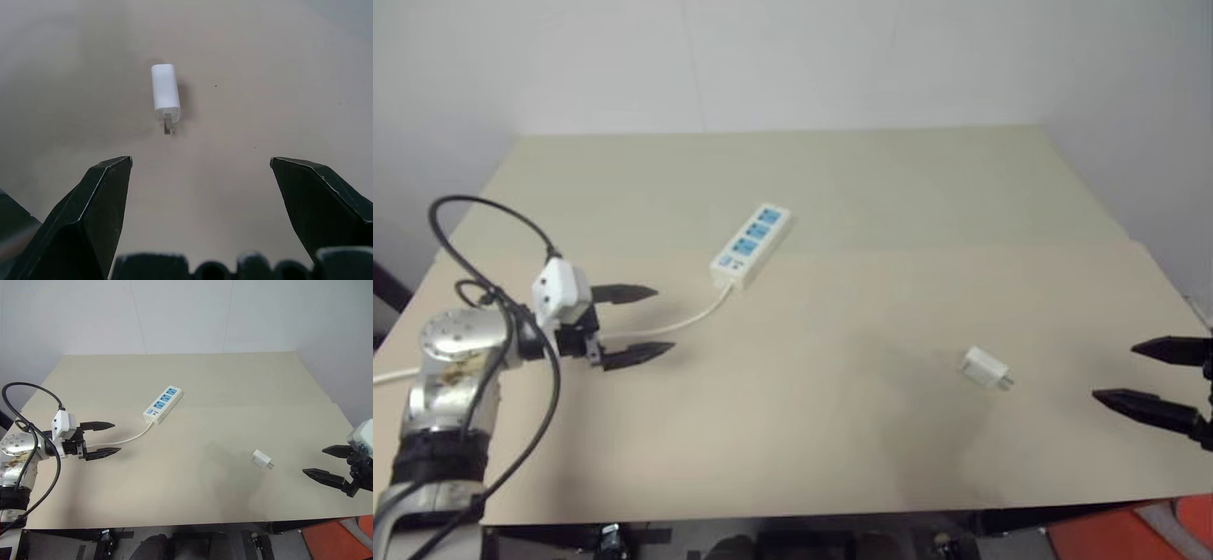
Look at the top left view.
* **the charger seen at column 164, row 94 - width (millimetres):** 23
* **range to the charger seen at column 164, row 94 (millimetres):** 214
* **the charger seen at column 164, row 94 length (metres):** 0.068
